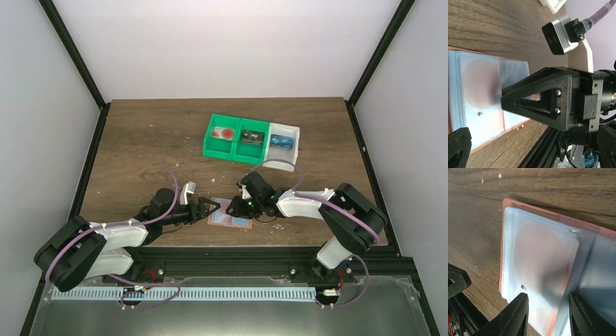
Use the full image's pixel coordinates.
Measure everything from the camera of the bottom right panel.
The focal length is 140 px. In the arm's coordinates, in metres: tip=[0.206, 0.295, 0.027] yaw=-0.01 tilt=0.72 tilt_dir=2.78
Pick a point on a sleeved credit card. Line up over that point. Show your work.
Sleeved credit card: at (540, 259)
Spot straight below the gripper: (552, 299)
Gap right in the image ≈ -0.010 m
Gap up in the image ≈ 0.028 m
Image right, in the arm's axes = (cos(yaw), sin(yaw)) = (cos(-0.01), sin(-0.01)) = (1.000, -0.010)
Image up, in the arm's axes = (-sin(yaw), cos(yaw)) = (0.010, 1.000)
Move = gap right · image right + gap up · image up = -0.010 · (1.000, -0.010) + 0.028 · (0.010, 1.000) = (-0.010, 0.028) m
New position = tip + move = (0.206, 0.295) + (-0.010, 0.028) = (0.196, 0.323) m
Distance to move = √((-0.010)² + 0.028²) = 0.030 m
Lined up before the move (within 0.02 m)? 0.030 ≥ 0.02, so no
